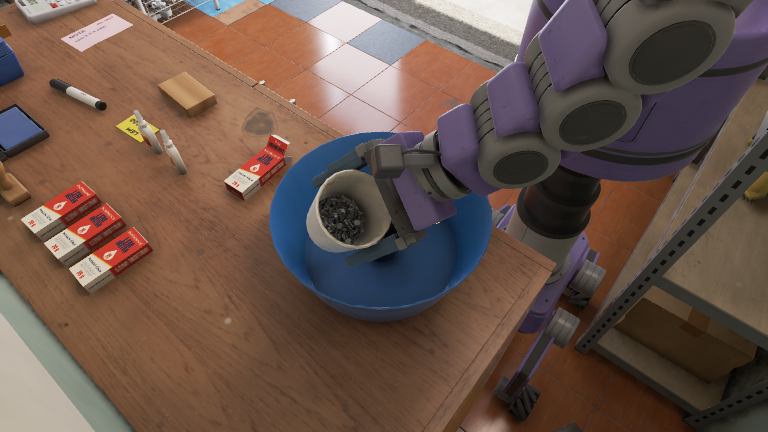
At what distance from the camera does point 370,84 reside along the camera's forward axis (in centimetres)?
226.8

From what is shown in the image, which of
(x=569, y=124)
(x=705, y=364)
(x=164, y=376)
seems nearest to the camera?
(x=569, y=124)

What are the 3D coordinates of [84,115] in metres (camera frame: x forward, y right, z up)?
(0.859, -0.549, 0.184)

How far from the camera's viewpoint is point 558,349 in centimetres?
148.5

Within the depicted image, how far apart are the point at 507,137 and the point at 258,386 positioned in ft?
1.372

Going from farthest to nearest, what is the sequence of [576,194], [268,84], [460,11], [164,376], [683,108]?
1. [460,11]
2. [268,84]
3. [576,194]
4. [683,108]
5. [164,376]

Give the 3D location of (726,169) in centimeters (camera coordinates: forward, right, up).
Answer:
(128.0, 93.6, 12.7)

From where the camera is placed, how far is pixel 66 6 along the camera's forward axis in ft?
3.447

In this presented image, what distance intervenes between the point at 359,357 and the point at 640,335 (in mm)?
1114

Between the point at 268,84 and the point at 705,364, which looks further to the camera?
the point at 268,84

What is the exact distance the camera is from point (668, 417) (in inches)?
53.81

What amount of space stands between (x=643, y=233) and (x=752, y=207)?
0.566 meters

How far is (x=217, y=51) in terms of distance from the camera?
7.912ft

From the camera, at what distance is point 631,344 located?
4.573 feet

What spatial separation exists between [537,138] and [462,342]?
327 mm

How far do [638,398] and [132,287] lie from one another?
1.409 meters

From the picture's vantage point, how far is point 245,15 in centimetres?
261.9

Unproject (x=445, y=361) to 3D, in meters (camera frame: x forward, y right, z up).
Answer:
(0.594, 0.078, -0.184)

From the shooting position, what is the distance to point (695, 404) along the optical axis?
4.242 ft

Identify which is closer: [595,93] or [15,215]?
[595,93]

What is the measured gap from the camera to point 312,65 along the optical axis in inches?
92.68

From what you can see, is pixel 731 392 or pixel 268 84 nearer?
pixel 731 392

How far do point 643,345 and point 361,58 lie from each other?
70.44 inches
